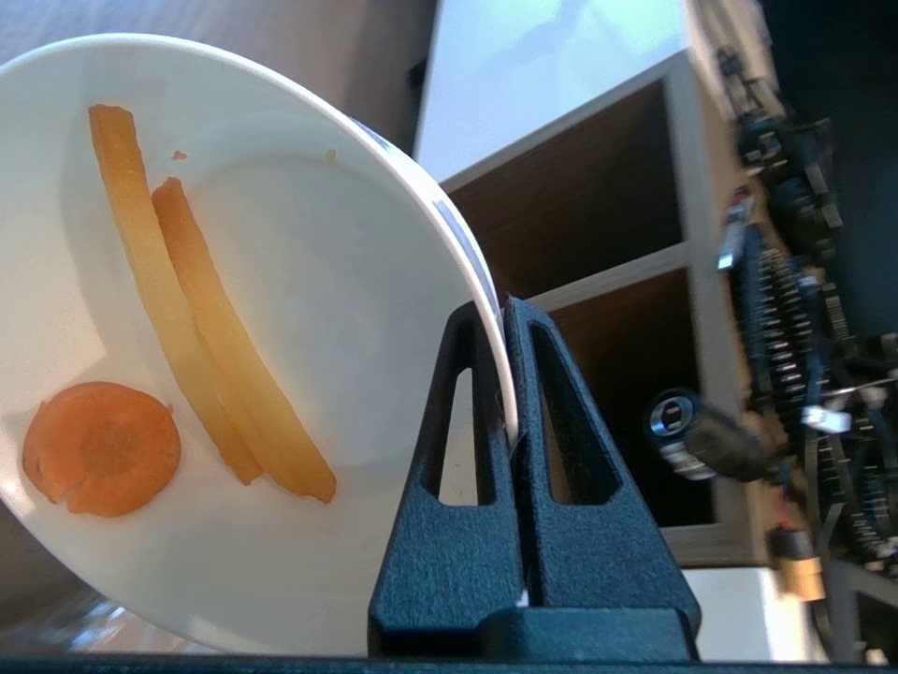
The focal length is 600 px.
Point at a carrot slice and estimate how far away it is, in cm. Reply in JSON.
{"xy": [101, 438], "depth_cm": 13.9}
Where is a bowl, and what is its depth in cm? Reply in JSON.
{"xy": [238, 563], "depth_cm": 14.1}
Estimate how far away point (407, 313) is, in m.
0.139
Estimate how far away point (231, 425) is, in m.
0.142
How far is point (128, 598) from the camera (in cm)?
13.0
